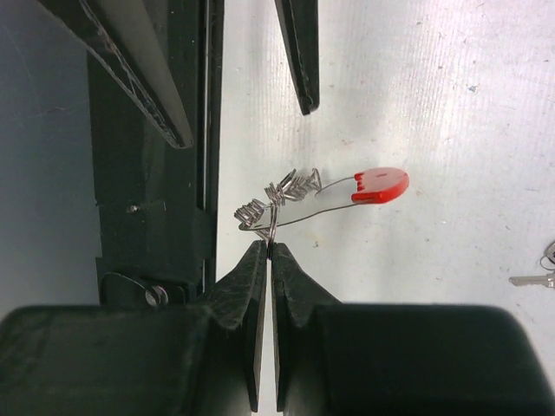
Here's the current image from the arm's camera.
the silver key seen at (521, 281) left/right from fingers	21.6 centimetres to the right.
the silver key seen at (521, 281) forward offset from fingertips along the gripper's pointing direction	5.8 centimetres.
